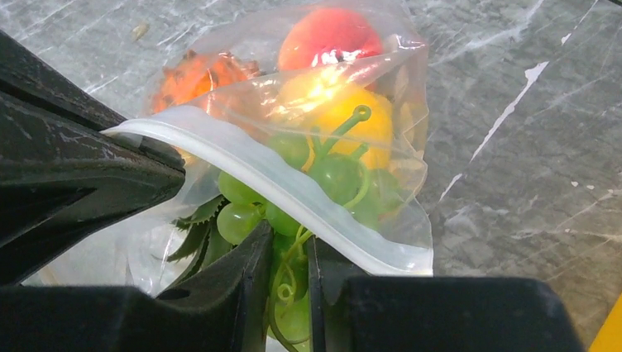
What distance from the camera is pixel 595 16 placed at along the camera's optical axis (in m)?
0.29

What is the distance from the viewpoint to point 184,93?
216mm

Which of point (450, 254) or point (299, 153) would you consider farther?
point (450, 254)

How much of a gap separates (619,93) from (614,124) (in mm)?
25

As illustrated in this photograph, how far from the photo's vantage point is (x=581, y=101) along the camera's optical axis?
0.911ft

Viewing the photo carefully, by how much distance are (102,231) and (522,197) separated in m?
0.35

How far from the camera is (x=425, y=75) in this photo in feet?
0.97

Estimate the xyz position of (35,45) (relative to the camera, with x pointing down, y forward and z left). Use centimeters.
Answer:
(-13.6, 36.4, 28.4)

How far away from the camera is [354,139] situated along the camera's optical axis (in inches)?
5.81

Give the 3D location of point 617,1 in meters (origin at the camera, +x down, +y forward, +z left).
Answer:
(-0.136, 0.283, -0.239)

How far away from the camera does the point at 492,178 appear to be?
0.909ft

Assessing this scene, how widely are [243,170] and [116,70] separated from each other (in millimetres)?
325

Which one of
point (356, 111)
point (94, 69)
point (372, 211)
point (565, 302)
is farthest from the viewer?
point (94, 69)

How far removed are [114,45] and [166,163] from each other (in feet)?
1.04

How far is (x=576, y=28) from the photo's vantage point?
28.8cm

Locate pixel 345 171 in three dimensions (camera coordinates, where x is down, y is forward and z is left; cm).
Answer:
(-0.2, 13.1, -1.2)

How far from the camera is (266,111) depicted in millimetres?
160

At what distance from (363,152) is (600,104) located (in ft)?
0.80

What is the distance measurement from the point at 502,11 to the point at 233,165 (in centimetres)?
30.7

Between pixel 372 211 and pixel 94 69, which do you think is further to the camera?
pixel 94 69

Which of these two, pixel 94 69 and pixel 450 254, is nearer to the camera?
pixel 450 254

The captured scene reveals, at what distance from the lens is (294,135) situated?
14.3cm

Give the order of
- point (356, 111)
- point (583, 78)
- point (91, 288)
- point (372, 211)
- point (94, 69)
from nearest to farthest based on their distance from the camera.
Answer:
point (91, 288) < point (372, 211) < point (356, 111) < point (583, 78) < point (94, 69)
